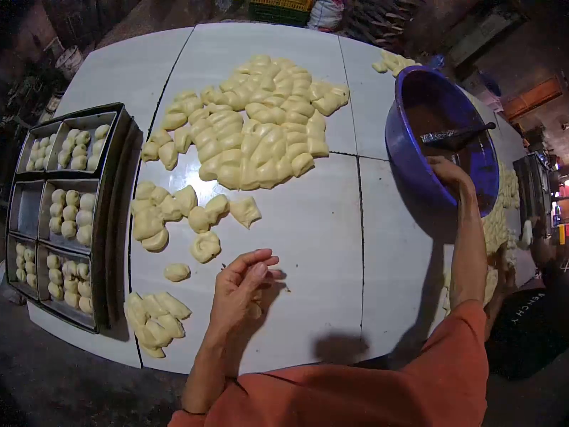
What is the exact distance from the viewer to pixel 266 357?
0.374 m

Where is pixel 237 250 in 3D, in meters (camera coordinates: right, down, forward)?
(-0.107, 0.084, 0.484)

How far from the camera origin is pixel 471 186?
0.307 meters

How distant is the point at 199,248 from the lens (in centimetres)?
38.4

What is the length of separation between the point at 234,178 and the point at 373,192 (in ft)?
1.022

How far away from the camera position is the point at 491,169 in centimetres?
41.9

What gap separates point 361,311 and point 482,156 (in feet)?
1.948

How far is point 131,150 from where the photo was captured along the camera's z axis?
1.221ft

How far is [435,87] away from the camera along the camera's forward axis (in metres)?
0.503

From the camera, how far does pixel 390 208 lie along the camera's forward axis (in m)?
0.472

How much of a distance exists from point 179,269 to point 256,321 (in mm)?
176

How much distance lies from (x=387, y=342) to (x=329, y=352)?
0.151m

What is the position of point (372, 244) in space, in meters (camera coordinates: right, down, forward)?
(0.192, 0.067, 0.450)

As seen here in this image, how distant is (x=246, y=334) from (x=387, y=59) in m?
0.914

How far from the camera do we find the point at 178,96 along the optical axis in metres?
0.428

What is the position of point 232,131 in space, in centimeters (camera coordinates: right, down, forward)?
(-11.2, -17.2, 43.0)

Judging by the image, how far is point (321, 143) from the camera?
1.530 feet

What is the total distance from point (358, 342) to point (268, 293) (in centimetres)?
23.8
